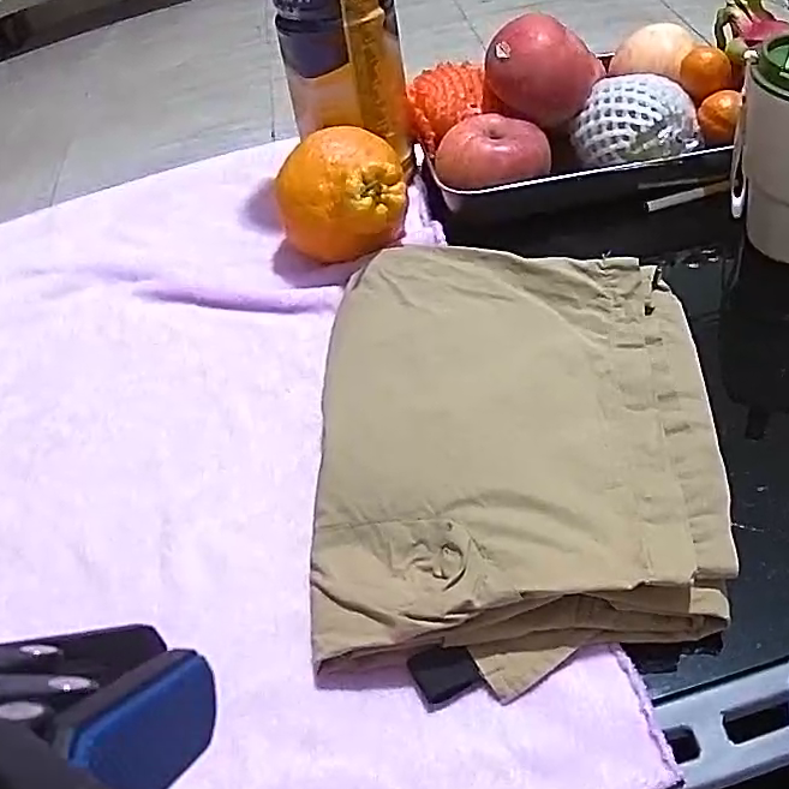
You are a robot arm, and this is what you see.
Query: Turning the photo upside down by spinning it 180 degrees, on which side would the pink towel near (59, 418) appear, right or left?
Result: right
Query: Which way, left or right, should the robot turn its wrist to bring the pink towel near (59, 418) to the middle of the picture?
Result: left
